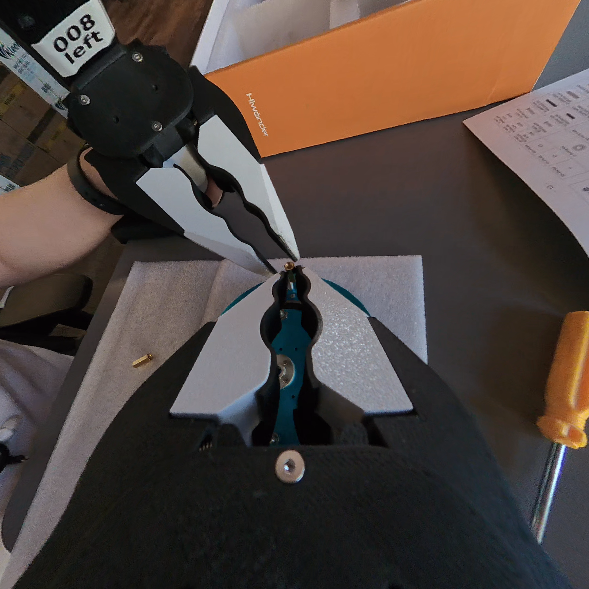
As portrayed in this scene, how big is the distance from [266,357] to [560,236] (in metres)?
0.205

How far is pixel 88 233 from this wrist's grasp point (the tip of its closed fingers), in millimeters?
279

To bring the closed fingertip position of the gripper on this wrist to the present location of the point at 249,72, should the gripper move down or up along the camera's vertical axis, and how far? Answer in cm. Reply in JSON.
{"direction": "up", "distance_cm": 16.7}

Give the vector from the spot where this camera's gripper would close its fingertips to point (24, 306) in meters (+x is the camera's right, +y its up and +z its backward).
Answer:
(-0.505, -0.036, -0.310)

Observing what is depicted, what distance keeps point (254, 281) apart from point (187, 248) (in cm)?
9.5

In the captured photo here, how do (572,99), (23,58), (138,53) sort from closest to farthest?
(138,53)
(572,99)
(23,58)

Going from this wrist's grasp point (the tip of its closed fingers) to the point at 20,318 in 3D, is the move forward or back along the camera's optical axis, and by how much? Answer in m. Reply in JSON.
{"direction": "forward", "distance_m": 0.299}

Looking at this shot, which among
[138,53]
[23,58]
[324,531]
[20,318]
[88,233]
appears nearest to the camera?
[324,531]

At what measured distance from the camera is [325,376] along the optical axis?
0.073m

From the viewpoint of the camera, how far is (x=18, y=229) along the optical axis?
0.270 meters

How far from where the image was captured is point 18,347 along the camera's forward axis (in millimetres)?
307

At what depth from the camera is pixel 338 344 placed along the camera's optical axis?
0.084 m

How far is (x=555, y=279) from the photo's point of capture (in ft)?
0.495

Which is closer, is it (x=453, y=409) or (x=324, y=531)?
(x=324, y=531)

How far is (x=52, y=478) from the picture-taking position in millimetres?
195

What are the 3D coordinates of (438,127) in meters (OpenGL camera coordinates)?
(0.130, 0.151, -0.224)

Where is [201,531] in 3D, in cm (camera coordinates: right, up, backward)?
(-1.6, -4.0, -4.2)

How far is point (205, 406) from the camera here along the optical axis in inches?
2.58

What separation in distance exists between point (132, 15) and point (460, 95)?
521.5 cm

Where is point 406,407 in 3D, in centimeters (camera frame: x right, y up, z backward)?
(2.9, -3.0, -6.5)

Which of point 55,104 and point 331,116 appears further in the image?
point 55,104

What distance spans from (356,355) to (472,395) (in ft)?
0.358

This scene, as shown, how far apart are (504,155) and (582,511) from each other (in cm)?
21.8

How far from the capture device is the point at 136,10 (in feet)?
10.946

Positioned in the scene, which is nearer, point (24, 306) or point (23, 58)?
point (24, 306)

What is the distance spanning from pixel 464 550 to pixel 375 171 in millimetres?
244

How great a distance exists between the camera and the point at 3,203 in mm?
267
